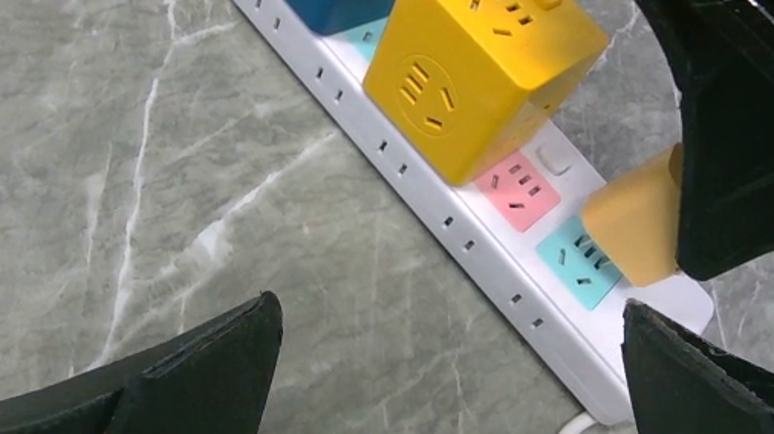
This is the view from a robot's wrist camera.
The axial distance from the jaws to the yellow adapter cube at (484, 48) is 9 centimetres.
Seen from the wrist camera, the yellow plug at (630, 216) is offset from the fingertips by 6 centimetres right.
